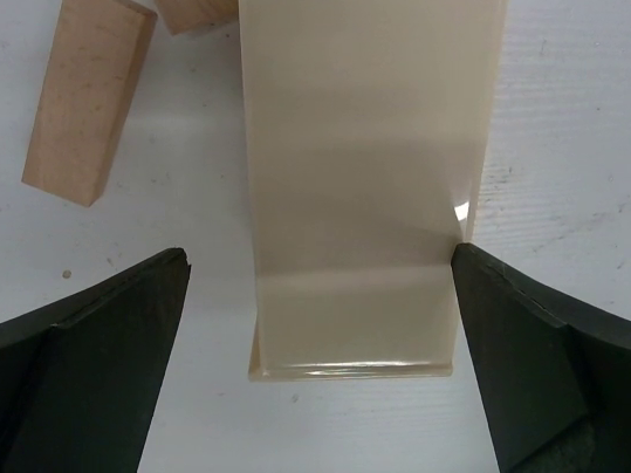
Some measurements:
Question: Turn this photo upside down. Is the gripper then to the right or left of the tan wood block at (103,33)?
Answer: Left

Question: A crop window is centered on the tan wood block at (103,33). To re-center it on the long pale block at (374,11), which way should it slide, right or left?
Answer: Right

